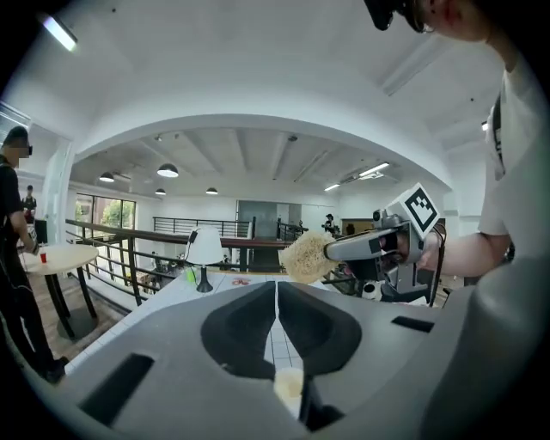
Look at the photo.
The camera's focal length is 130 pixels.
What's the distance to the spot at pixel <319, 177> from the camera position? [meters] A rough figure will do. Around 5.54 m
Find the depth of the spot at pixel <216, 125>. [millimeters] Around 1147 mm
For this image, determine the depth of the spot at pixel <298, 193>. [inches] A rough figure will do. Around 247 in
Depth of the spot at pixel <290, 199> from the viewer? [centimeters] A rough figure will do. Around 623 cm
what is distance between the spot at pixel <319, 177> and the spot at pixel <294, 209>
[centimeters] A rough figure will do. Around 196 cm
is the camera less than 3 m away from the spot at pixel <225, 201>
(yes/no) No
